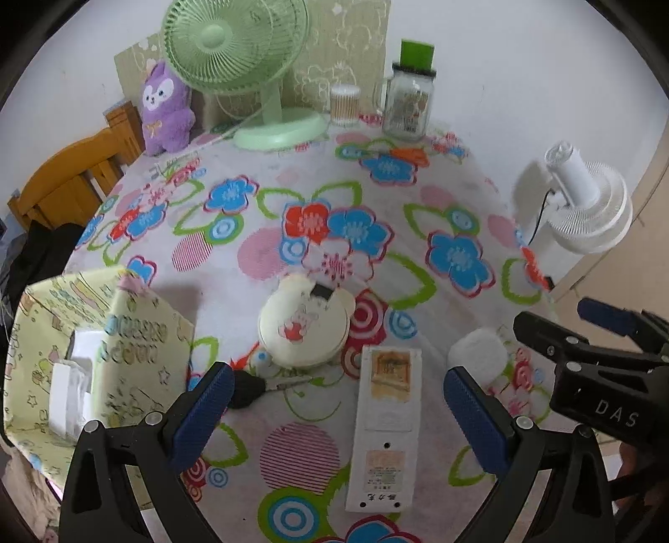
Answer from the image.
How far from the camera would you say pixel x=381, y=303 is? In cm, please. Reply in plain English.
Looks like 21.8 cm.
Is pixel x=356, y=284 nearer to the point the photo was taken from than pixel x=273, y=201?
yes
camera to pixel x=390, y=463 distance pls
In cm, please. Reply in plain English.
Its depth is about 13.7 cm.
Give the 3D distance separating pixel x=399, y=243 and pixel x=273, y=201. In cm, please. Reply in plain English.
My estimate is 15.5 cm.
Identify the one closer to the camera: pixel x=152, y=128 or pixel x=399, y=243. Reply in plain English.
Should be pixel x=399, y=243.
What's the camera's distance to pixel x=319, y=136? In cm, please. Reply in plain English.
The depth is 38.2 cm.
